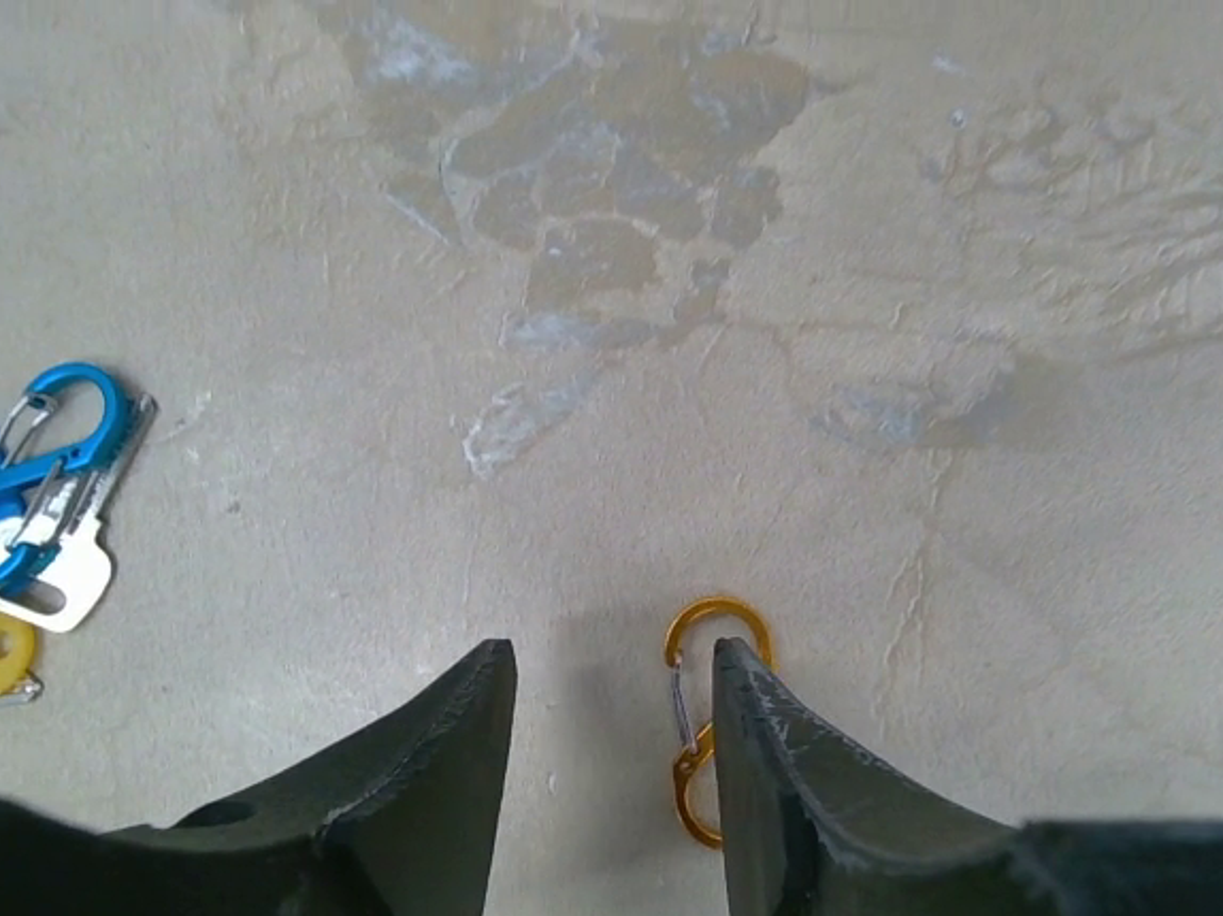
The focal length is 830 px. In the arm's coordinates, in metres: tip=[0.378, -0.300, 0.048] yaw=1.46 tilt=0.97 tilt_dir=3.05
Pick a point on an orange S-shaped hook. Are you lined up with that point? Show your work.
Orange S-shaped hook: pixel (697, 744)
Spot straight below the gripper: (621, 654)
Offset right in the image ≈ 0.016 m
Offset up in the image ≈ -0.018 m
Image right, in the arm's axes = (cos(yaw), sin(yaw)) = (cos(1.46), sin(1.46)) = (0.111, 0.994)
Image up, in the arm's axes = (-sin(yaw), cos(yaw)) = (-0.994, 0.111)
Move = offset right * image right + offset up * image up = 0.016 * (0.111, 0.994) + (-0.018) * (-0.994, 0.111) = (0.020, 0.014) m
New position = tip + move = (0.378, -0.300) + (0.020, 0.014) = (0.398, -0.286) m
Length of the move = sqrt(0.020^2 + 0.014^2) = 0.024 m
Lined up (within 0.02 m)? 0.024 >= 0.02, so no
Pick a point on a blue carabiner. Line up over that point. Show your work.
Blue carabiner: pixel (86, 456)
Spot straight below the gripper: (621, 654)
Offset right in the image ≈ -0.112 m
Offset up in the image ≈ 0.040 m
Image right, in the arm's axes = (cos(yaw), sin(yaw)) = (cos(1.46), sin(1.46)) = (0.111, 0.994)
Image up, in the arm's axes = (-sin(yaw), cos(yaw)) = (-0.994, 0.111)
Move = offset right * image right + offset up * image up = -0.112 * (0.111, 0.994) + 0.040 * (-0.994, 0.111) = (-0.052, -0.107) m
New position = tip + move = (0.378, -0.300) + (-0.052, -0.107) = (0.326, -0.407) m
Length of the move = sqrt((-0.052)^2 + (-0.107)^2) = 0.119 m
Lined up already (within 0.02 m)? 0.119 >= 0.02, so no
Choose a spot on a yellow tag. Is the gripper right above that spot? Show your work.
Yellow tag: pixel (1, 644)
Spot straight below the gripper: (621, 654)
Offset right in the image ≈ -0.131 m
Offset up in the image ≈ 0.002 m
Image right, in the arm's axes = (cos(yaw), sin(yaw)) = (cos(1.46), sin(1.46)) = (0.111, 0.994)
Image up, in the arm's axes = (-sin(yaw), cos(yaw)) = (-0.994, 0.111)
Move = offset right * image right + offset up * image up = -0.131 * (0.111, 0.994) + 0.002 * (-0.994, 0.111) = (-0.017, -0.130) m
New position = tip + move = (0.378, -0.300) + (-0.017, -0.130) = (0.361, -0.430) m
Length of the move = sqrt((-0.017)^2 + (-0.130)^2) = 0.131 m
Lined up (within 0.02 m)? 0.131 >= 0.02, so no
